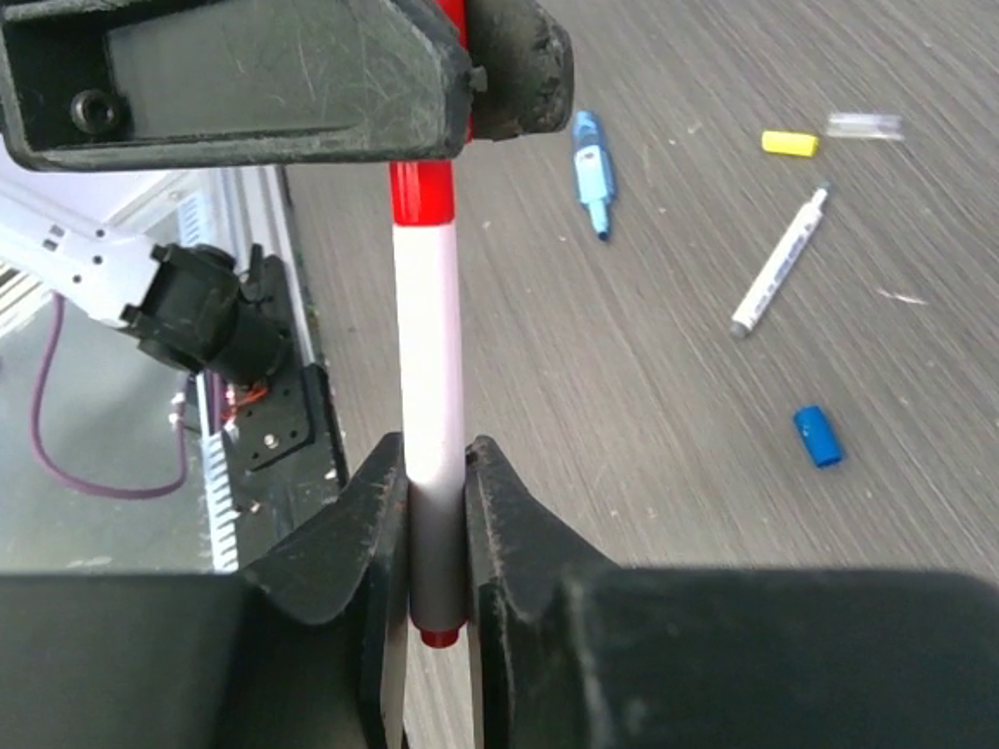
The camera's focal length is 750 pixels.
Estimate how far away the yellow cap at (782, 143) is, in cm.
44.7
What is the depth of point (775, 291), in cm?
45.2
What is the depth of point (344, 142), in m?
0.10
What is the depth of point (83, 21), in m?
0.12
